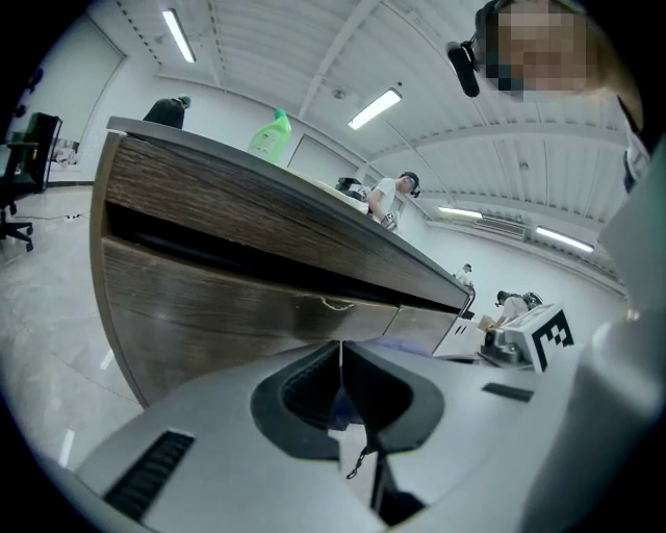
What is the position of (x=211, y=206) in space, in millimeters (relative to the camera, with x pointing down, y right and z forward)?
(-43, -89, 92)

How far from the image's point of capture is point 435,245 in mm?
4632

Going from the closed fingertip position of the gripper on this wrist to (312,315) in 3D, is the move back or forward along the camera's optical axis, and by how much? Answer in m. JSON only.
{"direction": "forward", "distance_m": 0.061}

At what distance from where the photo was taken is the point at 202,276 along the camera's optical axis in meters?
0.105

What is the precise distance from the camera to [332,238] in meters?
0.145

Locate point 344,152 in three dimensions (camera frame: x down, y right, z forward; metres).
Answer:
(-2.809, 0.221, 3.374)

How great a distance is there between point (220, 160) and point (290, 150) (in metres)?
3.912

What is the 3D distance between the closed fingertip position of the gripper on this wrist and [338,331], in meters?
0.097

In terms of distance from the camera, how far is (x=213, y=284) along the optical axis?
0.368 feet

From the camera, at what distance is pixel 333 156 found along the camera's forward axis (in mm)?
3360

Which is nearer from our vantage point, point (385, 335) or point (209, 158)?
point (209, 158)

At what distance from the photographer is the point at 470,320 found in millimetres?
1276

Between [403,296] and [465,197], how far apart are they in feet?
13.654

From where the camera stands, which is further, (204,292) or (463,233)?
(463,233)

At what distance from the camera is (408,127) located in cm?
199.4

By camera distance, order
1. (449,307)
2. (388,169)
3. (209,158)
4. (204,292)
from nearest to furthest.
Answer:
(209,158), (204,292), (449,307), (388,169)

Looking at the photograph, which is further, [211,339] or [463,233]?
[463,233]

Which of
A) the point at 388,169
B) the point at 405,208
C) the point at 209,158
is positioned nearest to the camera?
the point at 209,158

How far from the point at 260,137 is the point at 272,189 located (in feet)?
1.224

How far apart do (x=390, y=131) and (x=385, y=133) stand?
0.150 m

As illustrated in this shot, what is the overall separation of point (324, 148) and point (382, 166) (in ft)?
5.068

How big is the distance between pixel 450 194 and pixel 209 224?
172.00 inches

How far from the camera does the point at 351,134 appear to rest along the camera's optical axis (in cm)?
287.2

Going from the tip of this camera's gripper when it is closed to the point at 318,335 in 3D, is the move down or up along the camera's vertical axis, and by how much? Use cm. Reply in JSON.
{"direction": "down", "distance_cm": 3.3}

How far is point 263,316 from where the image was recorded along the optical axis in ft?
0.474

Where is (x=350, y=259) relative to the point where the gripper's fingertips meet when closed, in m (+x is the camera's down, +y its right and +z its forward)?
(-0.061, 0.007, 0.053)

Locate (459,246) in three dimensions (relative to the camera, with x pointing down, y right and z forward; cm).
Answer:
(-60.5, 362.5, 392.6)
